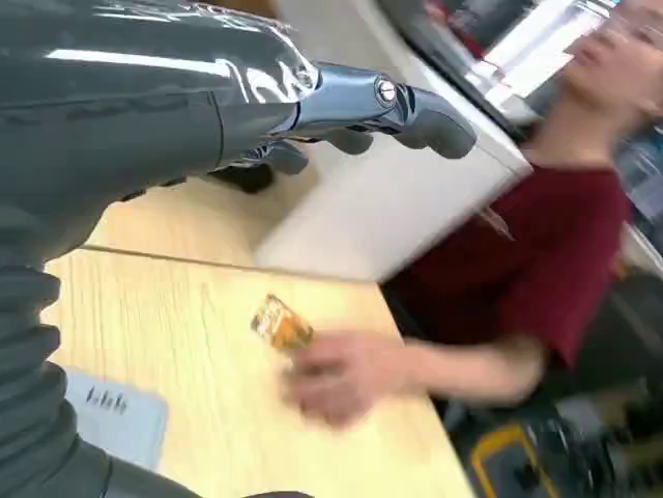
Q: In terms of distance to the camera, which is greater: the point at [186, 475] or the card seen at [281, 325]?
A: the card seen at [281, 325]
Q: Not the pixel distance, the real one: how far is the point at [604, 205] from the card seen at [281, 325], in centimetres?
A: 43.2 centimetres
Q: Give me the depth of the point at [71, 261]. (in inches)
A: 11.7 inches
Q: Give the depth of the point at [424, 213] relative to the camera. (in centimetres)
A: 40.8 centimetres
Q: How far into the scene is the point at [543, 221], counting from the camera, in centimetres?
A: 55.8 centimetres
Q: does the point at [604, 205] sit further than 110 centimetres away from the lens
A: nope
